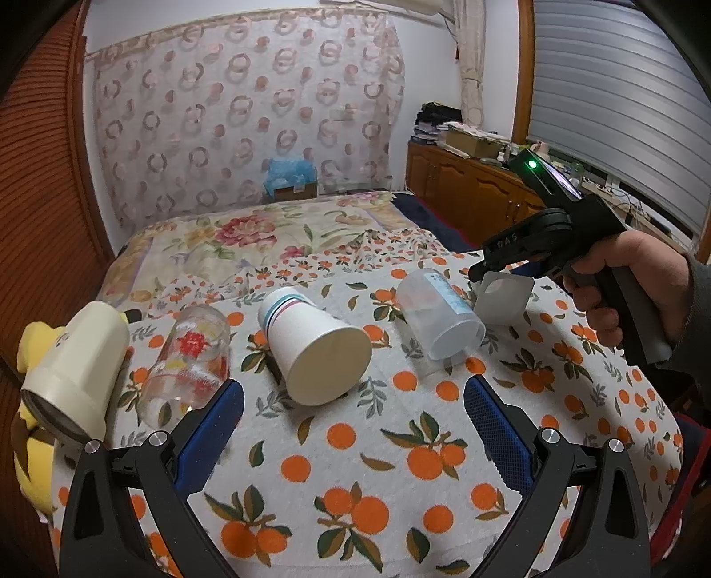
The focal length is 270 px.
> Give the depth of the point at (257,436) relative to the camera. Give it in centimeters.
17.8 cm
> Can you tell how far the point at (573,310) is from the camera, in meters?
0.303 m
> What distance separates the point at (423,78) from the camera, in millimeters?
1616 mm
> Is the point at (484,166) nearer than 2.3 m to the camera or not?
Yes
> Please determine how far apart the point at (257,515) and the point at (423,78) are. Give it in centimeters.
253.4 cm
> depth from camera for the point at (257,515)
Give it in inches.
5.1 in
